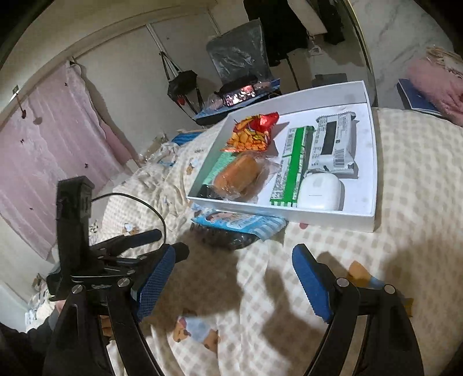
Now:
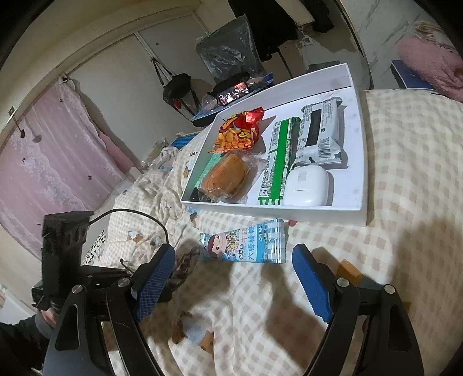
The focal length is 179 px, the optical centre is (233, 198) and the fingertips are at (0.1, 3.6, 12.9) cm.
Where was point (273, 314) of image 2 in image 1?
[285, 312]
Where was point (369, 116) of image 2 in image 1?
[380, 132]
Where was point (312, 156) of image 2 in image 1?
[327, 165]
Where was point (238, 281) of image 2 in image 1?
[245, 279]
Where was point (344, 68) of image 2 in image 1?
[360, 85]
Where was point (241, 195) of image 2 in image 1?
[251, 196]
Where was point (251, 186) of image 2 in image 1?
[262, 187]
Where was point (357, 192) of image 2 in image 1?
[366, 200]
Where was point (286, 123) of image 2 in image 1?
[301, 131]
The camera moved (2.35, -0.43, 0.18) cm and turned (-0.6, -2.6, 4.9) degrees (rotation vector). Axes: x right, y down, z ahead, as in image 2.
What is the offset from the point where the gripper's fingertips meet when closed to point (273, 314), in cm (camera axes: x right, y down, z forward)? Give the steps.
Match in image 1: (285, 312)
Lens distortion: too large to triangulate
Depth by eye ≈ 11.8 cm
Right of the camera ≈ 3.2 cm
Down from the camera ≈ 9.3 cm
From the fingertips = (right, down, depth) − fingertips = (3.2, 9.3, 11.8) − (0.1, 3.6, 12.9) = (3.1, 5.7, -1.1) cm
Would the fingertips close on that exact spot? no
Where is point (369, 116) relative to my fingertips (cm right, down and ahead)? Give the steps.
Match in image 1: (380, 132)
Lens distortion: too large to triangulate
Depth by eye ≈ 13.0 cm
Right of the camera ≈ 14.1 cm
Down from the camera ≈ -8.5 cm
From the fingertips = (right, down, depth) − fingertips = (14.1, -8.5, 13.0) − (0.1, 3.6, 12.9) = (14.0, -12.1, 0.1) cm
Would the fingertips close on that exact spot? no
